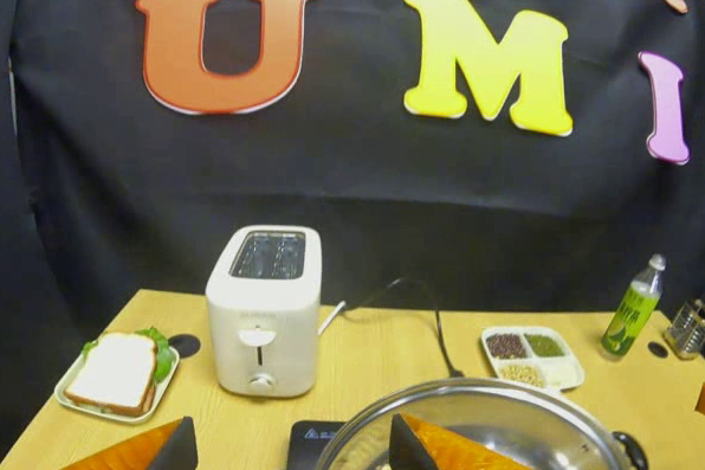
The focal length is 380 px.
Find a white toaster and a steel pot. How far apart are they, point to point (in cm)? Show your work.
White toaster: at (265, 277), depth: about 39.6 cm
Steel pot: at (518, 419), depth: about 27.0 cm
Offset in the image plane: about 26.9 cm
Depth offset = 39.6 - 27.0 = 12.6 cm
Straight-line distance = sqrt(offset in the image plane^2 + depth offset^2) = sqrt(26.9^2 + 12.6^2) = 29.7 cm
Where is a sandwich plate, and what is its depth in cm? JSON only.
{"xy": [97, 411], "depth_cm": 34.1}
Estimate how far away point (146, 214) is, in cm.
63.6
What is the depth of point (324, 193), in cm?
62.3
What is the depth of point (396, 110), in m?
0.55
